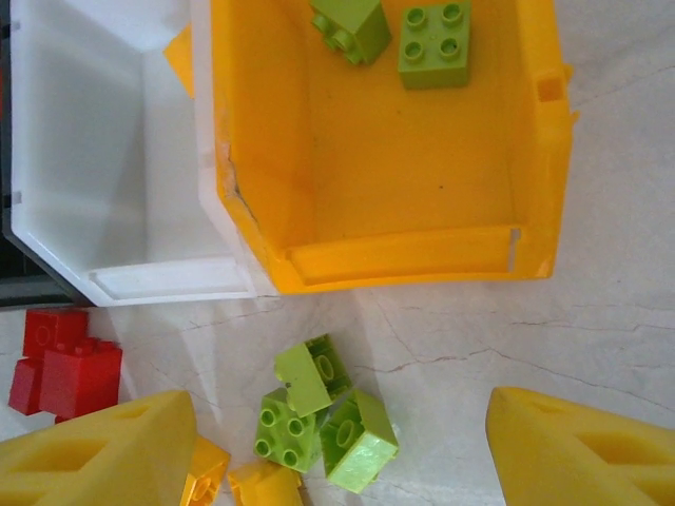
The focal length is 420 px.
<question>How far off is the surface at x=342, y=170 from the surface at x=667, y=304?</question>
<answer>15.9cm</answer>
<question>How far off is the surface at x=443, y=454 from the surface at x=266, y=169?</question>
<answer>16.1cm</answer>
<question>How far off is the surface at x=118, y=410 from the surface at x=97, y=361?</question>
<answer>21.0cm</answer>
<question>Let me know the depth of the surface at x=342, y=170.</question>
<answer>22.2cm</answer>
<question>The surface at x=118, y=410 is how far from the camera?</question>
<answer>8.0cm</answer>
